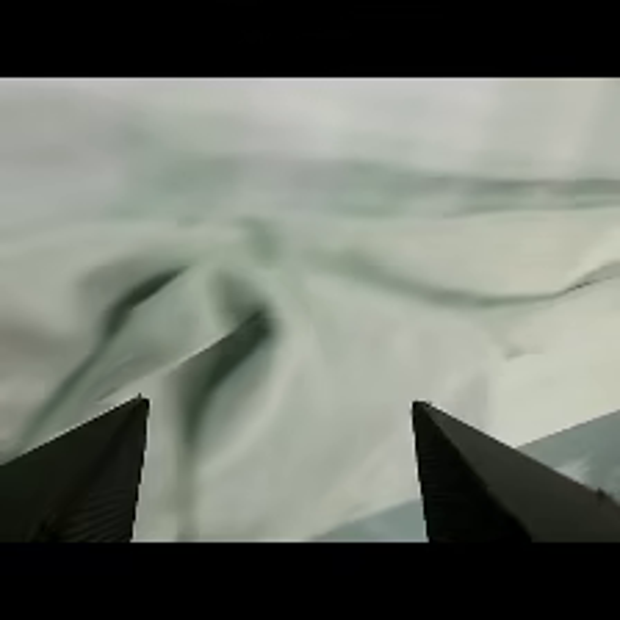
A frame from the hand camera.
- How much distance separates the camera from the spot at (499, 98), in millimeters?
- 273mm
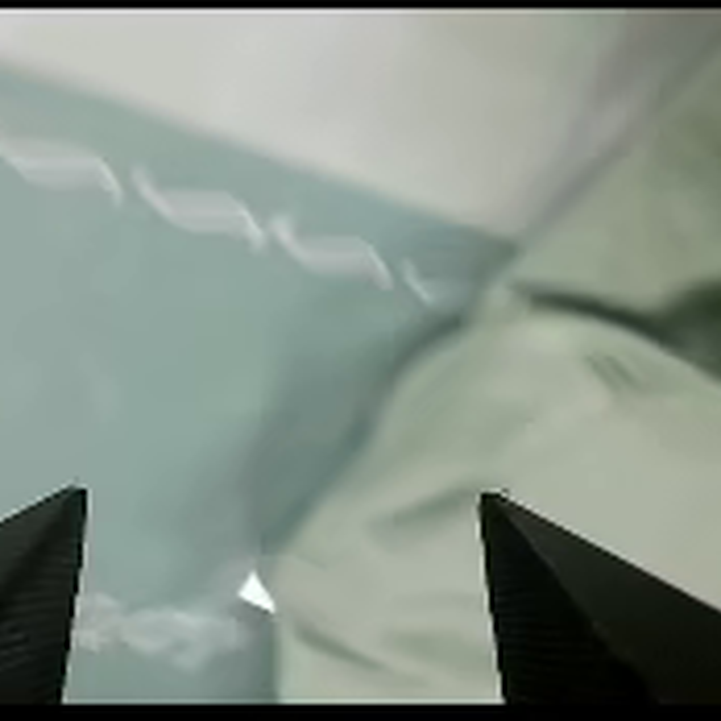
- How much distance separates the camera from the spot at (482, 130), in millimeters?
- 246mm
